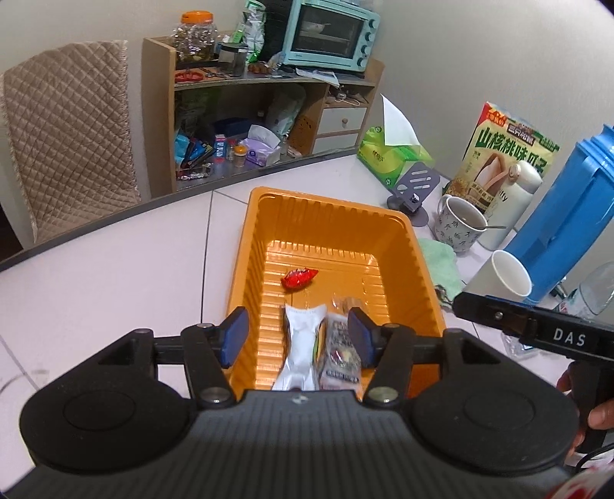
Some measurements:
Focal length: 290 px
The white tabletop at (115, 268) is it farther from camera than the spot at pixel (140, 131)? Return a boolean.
false
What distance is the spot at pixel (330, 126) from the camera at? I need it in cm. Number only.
112.1
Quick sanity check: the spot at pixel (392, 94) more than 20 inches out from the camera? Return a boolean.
true
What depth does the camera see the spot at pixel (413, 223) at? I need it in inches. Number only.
19.1
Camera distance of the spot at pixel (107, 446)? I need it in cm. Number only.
3.5
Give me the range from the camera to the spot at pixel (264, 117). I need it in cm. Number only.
120.0
